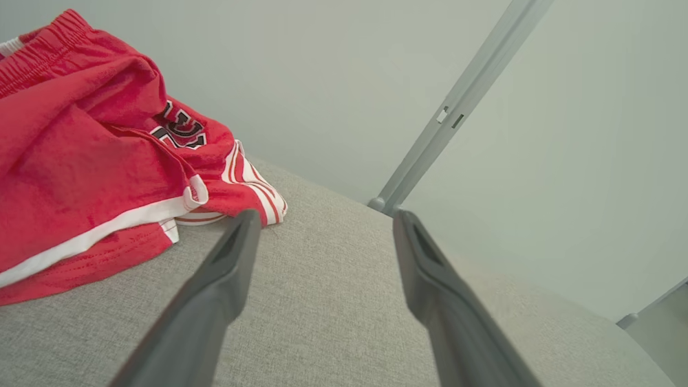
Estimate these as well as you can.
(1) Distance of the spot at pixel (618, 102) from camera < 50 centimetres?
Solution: no
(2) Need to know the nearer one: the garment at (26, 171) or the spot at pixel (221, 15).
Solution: the garment at (26, 171)
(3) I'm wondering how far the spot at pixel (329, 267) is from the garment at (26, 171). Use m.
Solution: 0.230 metres
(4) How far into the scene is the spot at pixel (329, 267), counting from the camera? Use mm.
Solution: 310 millimetres
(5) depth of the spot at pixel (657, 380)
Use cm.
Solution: 49.4 centimetres
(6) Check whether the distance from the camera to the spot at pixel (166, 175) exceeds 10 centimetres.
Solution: yes
